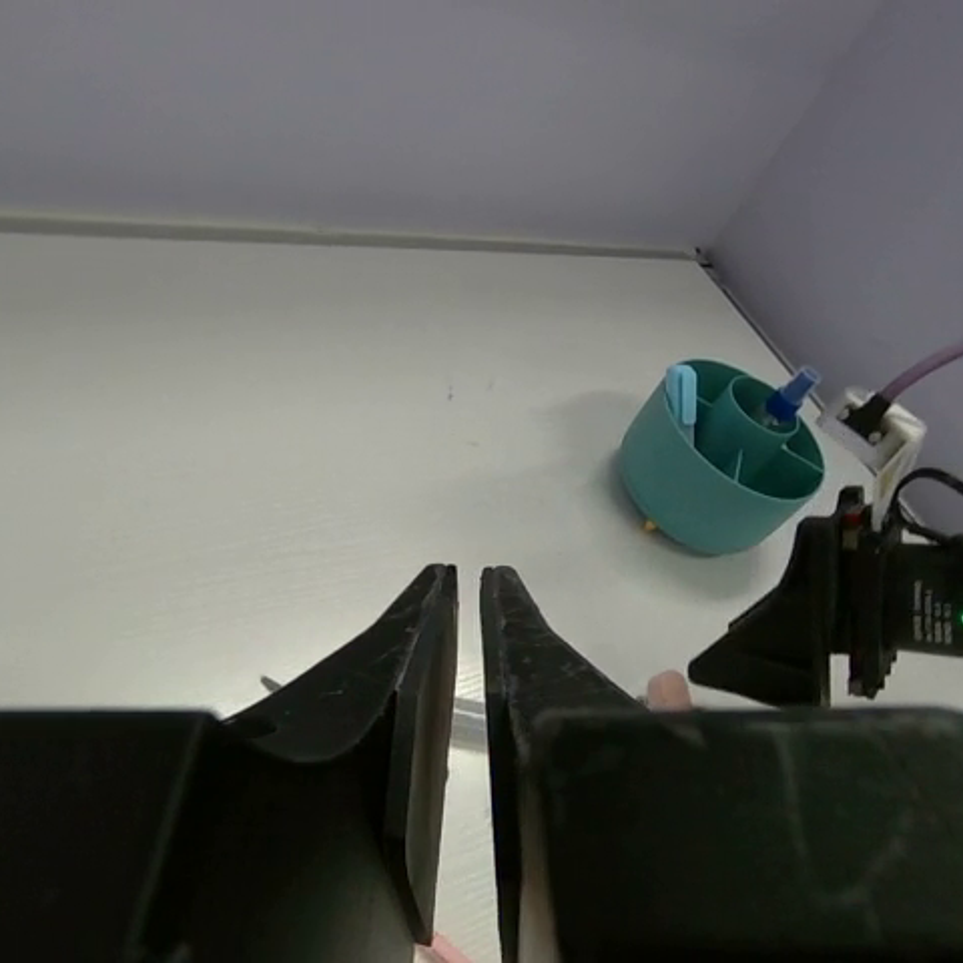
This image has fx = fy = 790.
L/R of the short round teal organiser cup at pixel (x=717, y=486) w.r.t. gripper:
right
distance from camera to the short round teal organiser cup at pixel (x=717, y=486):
565 mm
